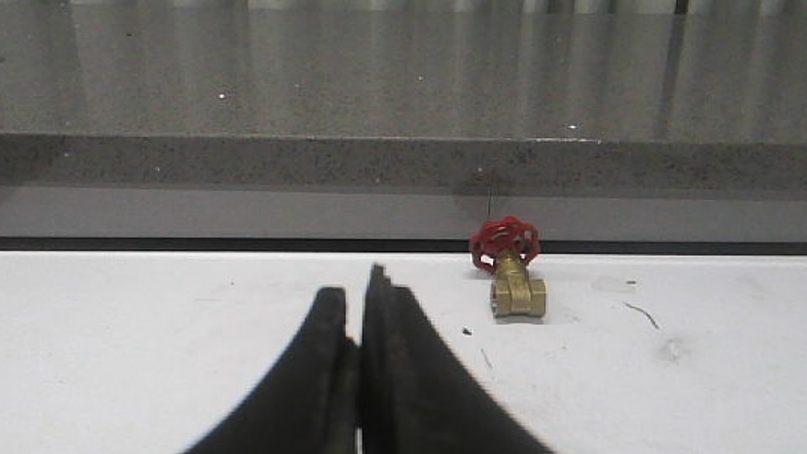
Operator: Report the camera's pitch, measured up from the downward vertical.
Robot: 65 degrees
